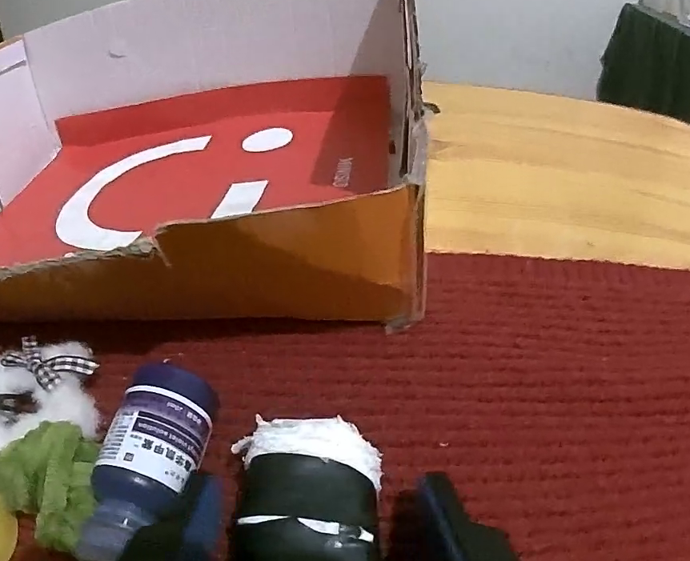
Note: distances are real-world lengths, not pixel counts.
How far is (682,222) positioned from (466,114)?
0.175 m

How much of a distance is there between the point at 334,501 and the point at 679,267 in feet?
0.666

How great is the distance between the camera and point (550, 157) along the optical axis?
0.292 meters

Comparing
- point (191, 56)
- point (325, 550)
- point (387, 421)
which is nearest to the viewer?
point (325, 550)

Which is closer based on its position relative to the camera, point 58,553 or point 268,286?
point 58,553

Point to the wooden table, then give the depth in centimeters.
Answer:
[598, 184], 26.6 centimeters

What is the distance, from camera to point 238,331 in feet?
0.576

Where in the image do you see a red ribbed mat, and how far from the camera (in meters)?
(639,407), 0.139 meters

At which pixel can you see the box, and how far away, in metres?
(190, 264), 0.142 metres

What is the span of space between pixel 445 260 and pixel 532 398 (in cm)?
7.4

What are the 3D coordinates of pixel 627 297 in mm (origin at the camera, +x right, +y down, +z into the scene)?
(117, 3, 181)

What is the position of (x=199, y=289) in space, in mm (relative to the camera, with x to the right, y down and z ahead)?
(-46, 2, 154)

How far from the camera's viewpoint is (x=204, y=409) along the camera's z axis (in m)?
0.128

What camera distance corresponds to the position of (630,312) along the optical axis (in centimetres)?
17.5

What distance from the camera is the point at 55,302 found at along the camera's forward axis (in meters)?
0.162

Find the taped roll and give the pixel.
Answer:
(307, 543)

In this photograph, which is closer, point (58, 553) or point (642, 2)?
point (58, 553)

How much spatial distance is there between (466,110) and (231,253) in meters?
0.276

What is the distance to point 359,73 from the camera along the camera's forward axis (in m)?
0.309

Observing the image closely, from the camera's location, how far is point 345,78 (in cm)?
31.2

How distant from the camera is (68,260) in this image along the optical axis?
132 millimetres
